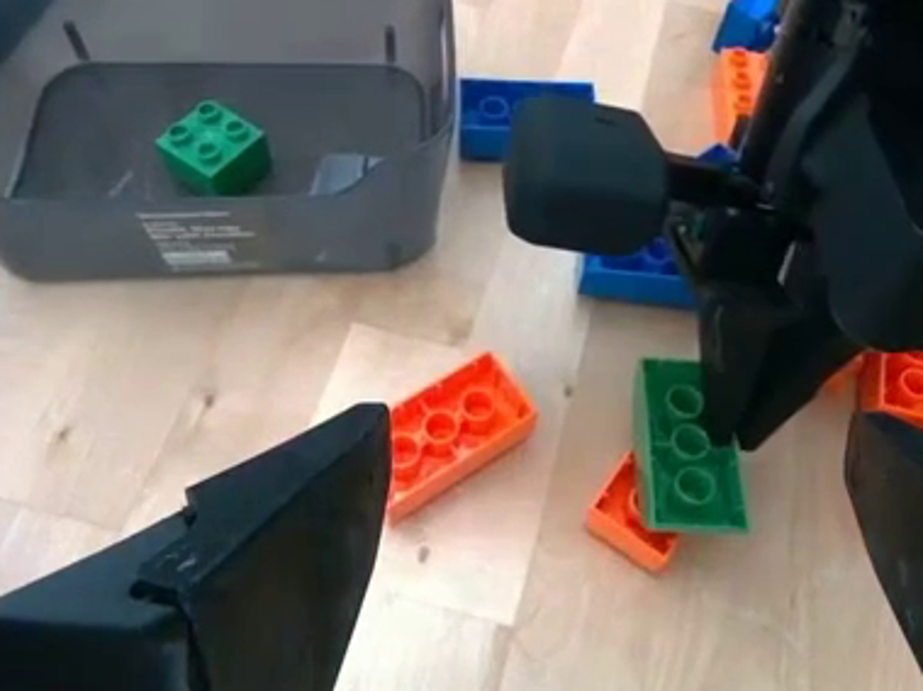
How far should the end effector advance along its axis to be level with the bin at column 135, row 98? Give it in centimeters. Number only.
28.8
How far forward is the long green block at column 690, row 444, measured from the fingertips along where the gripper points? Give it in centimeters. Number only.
14.4
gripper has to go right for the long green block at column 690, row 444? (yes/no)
Yes
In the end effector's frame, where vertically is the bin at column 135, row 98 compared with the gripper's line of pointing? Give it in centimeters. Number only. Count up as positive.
2.4
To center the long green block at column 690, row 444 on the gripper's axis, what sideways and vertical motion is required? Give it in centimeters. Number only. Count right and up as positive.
(3.5, -8.0)
